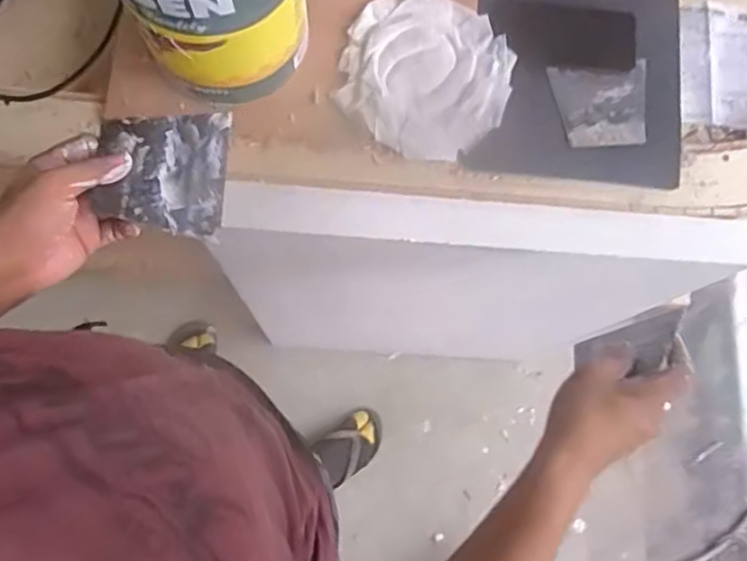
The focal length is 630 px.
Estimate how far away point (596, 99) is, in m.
0.685
